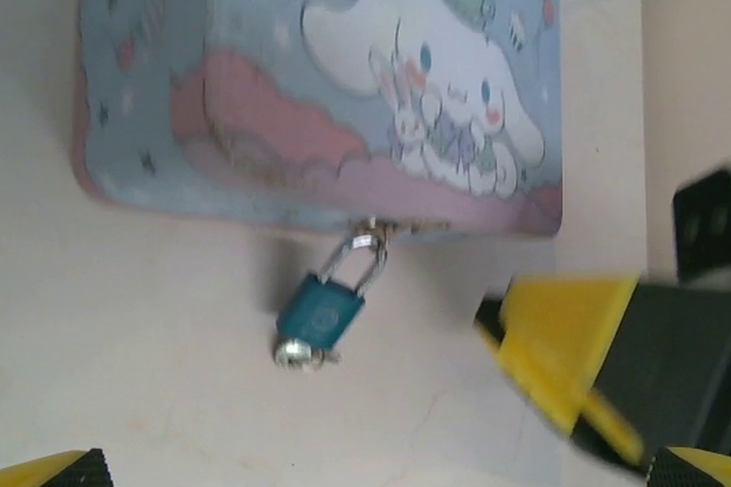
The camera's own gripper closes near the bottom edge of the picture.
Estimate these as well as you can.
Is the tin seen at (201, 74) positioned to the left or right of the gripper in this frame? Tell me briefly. Hmm, left.
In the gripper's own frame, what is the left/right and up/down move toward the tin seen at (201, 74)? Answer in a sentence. You'd move 1.3 in left and 2.4 in up.
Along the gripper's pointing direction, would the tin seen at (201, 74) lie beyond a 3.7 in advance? Nope
